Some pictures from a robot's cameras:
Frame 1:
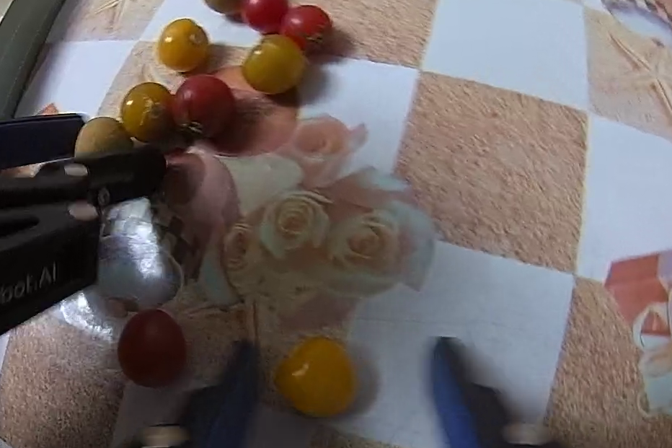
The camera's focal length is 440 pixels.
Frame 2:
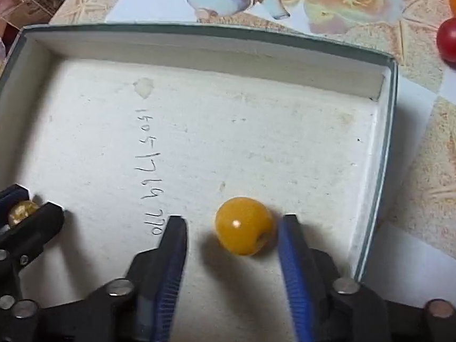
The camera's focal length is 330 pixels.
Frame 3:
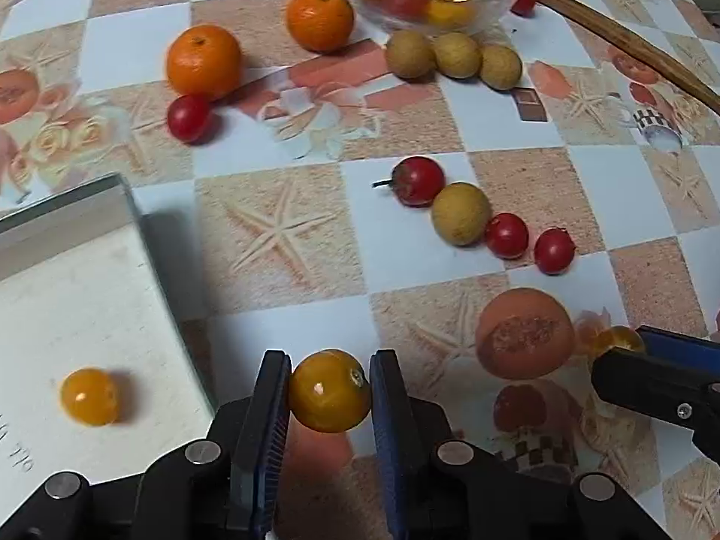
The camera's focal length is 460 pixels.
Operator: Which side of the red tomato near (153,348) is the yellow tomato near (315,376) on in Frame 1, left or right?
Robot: right
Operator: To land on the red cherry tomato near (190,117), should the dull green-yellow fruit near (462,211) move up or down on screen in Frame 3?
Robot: up
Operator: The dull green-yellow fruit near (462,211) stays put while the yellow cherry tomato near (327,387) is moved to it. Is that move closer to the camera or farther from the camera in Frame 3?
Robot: farther
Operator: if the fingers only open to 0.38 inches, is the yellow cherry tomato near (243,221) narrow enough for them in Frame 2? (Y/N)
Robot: N
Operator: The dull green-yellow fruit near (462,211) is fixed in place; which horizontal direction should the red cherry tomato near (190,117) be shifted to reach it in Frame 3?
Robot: right
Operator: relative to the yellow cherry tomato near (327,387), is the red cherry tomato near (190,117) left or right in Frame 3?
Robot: left
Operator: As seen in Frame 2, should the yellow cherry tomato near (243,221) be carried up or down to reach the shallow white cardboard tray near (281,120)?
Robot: up
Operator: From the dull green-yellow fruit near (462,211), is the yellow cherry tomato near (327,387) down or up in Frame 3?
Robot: down
